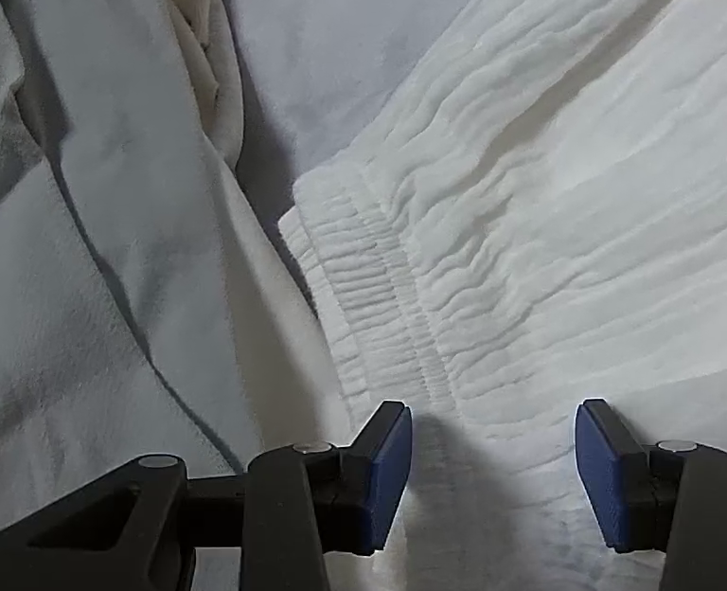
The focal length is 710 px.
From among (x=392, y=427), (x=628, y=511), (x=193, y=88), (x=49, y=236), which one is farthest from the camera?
(x=193, y=88)

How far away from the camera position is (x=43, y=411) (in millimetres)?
167

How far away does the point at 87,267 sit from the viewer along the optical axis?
0.606 feet

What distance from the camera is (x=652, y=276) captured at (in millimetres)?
155

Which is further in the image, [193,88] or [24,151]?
[193,88]

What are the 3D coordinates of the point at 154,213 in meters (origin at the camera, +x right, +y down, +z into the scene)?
(-0.061, -0.022, 0.197)

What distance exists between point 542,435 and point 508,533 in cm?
2.6

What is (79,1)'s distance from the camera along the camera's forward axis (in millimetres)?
215

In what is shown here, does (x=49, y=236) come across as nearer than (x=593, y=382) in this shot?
No

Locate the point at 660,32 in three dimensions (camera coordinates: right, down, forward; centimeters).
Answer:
(7.3, -6.6, 15.6)

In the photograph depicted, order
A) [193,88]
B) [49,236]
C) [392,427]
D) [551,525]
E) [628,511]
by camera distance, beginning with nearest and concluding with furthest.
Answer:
1. [628,511]
2. [392,427]
3. [551,525]
4. [49,236]
5. [193,88]

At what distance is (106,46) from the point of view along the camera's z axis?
0.697 ft

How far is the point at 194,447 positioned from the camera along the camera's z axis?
0.175m

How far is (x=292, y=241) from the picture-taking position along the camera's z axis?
19.4cm

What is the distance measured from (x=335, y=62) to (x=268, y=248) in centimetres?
7.8

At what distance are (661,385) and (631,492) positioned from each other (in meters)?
0.060

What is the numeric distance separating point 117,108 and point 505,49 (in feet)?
0.395

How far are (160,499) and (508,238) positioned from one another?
116 millimetres

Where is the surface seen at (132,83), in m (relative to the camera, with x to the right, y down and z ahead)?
(-0.076, -0.065, 0.210)

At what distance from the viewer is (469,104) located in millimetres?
172

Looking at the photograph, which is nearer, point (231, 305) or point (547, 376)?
point (547, 376)

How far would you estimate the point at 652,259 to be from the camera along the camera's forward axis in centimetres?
15.6

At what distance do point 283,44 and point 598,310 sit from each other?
16.7 centimetres
